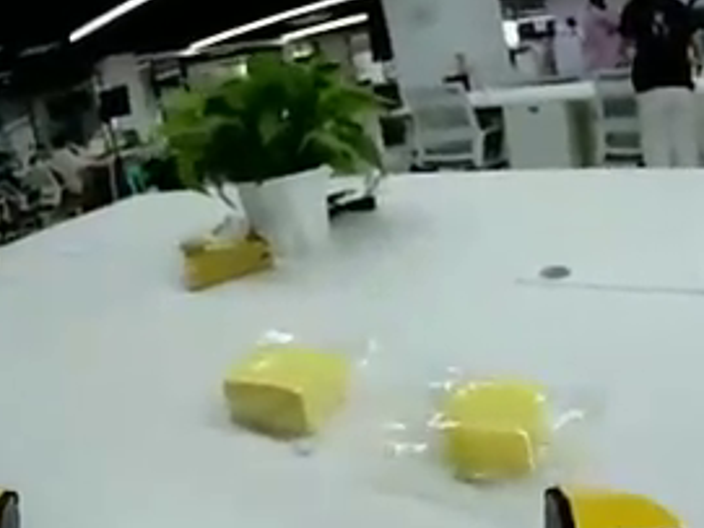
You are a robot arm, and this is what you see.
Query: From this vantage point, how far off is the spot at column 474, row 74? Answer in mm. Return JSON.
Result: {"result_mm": 5530}
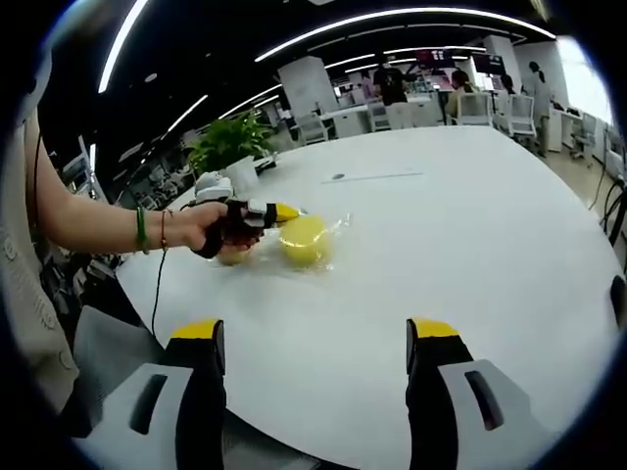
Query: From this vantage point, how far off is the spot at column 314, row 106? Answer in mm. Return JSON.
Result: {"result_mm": 4965}
